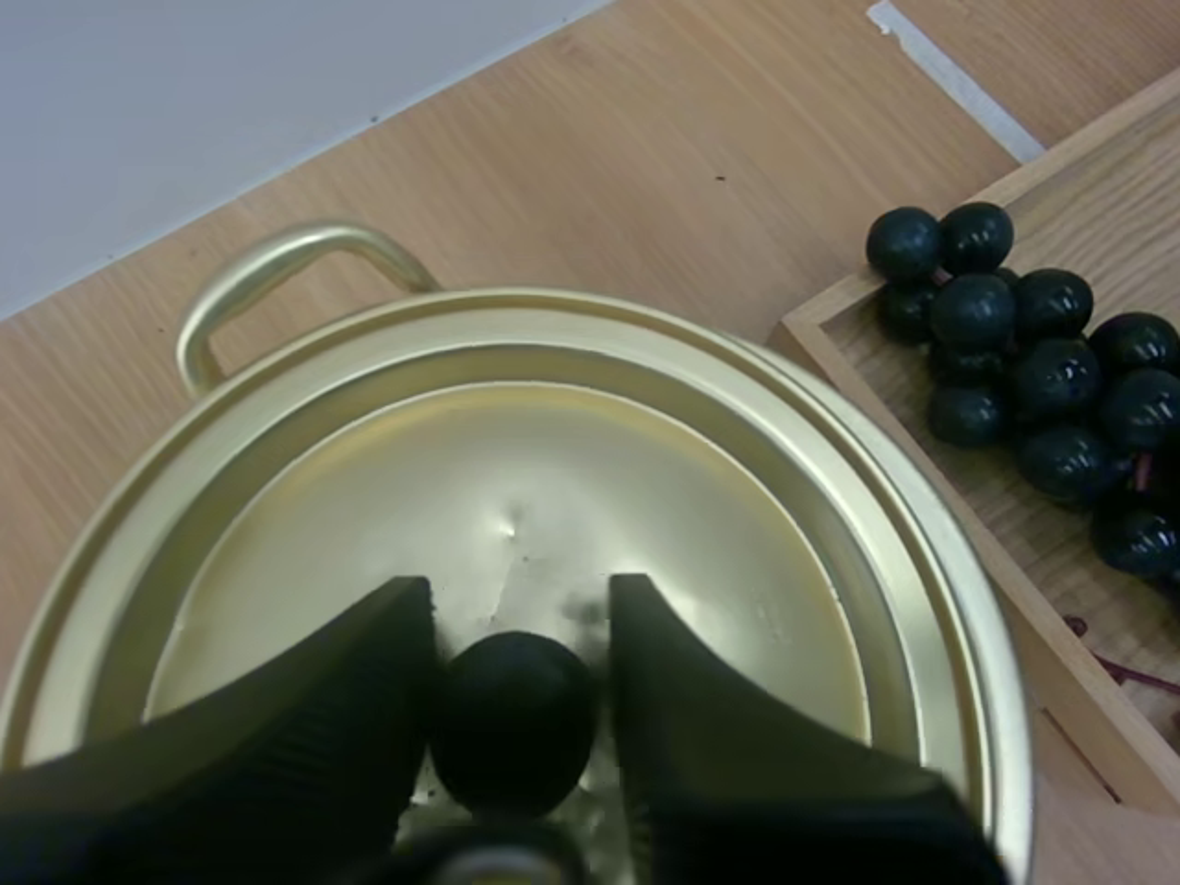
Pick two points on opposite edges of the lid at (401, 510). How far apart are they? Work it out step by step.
Actual size: about 15.2 cm
Edges: (116, 492), (929, 545)
Size in pixels = sqrt((929 - 116)^2 + (545 - 492)^2) = 815 px
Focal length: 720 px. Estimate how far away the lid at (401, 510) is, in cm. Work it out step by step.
Distance from the camera = focal length * actual size / size in pixels = 720 * 15.2 / 815 = 13.4 cm
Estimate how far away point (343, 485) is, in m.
0.14
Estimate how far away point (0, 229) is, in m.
0.23
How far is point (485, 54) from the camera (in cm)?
26.1
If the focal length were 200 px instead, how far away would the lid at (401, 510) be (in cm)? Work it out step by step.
Distance from the camera = focal length * actual size / size in pixels = 200 * 15.2 / 815 = 3.7 cm
